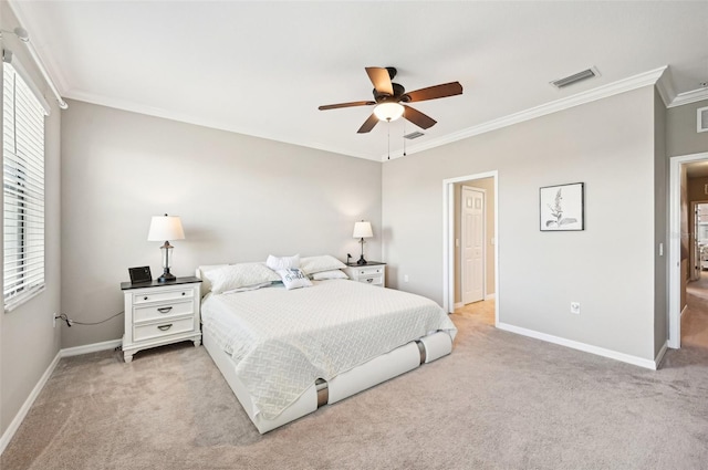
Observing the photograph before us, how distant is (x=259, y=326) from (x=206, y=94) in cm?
239

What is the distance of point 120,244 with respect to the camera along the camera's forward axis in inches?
128

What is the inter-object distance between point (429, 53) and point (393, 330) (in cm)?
223

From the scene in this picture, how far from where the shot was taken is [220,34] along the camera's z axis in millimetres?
2166

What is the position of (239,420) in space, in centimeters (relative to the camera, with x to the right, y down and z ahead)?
(-76, 123, 202)

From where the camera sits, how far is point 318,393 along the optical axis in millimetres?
2127

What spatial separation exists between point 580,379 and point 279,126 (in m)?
4.14

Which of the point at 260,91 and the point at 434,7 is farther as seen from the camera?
the point at 260,91

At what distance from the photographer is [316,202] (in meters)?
4.74

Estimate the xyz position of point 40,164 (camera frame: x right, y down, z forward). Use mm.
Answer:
(-2535, -572, 2463)

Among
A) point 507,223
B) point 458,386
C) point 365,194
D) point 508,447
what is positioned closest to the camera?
point 508,447

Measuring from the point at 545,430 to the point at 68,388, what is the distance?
348 cm

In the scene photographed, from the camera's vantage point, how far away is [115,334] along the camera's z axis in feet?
10.7

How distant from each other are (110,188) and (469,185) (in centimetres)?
496

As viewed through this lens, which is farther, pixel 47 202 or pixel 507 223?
pixel 507 223

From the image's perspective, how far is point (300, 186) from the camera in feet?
15.0

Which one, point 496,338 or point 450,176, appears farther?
point 450,176

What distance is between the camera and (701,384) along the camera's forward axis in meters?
2.45

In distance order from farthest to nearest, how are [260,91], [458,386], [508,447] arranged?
1. [260,91]
2. [458,386]
3. [508,447]

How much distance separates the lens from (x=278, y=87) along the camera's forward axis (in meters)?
2.94

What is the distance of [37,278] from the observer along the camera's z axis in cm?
237

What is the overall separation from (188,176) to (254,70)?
1681 millimetres

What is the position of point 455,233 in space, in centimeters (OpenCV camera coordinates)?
(159, -2, 478)
